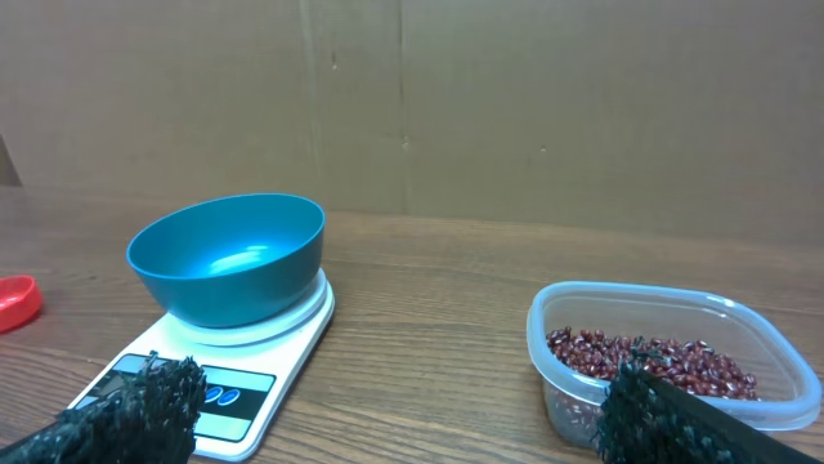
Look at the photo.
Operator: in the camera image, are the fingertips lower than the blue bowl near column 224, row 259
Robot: yep
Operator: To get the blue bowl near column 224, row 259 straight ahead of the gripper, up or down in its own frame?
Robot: down
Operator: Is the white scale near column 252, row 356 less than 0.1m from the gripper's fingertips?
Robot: nope
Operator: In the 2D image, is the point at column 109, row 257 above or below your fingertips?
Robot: above
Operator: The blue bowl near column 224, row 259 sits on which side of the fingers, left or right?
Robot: left
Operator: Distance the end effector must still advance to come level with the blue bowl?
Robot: about 0.314m
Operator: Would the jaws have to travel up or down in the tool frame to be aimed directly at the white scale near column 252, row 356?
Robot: down
